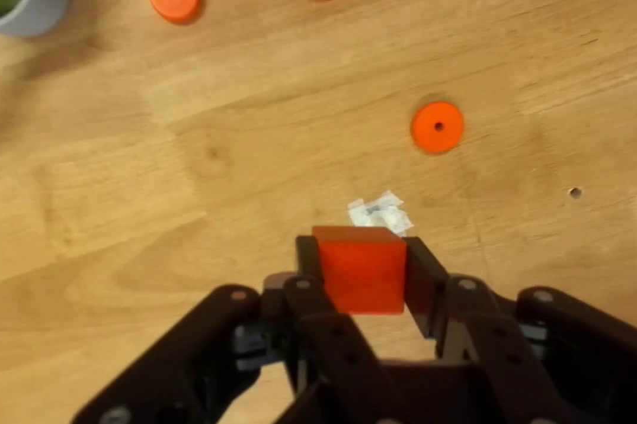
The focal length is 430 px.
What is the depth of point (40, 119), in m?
0.338
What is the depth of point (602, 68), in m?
0.321
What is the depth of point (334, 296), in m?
0.160
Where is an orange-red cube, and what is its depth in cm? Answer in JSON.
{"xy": [363, 277], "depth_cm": 15.9}
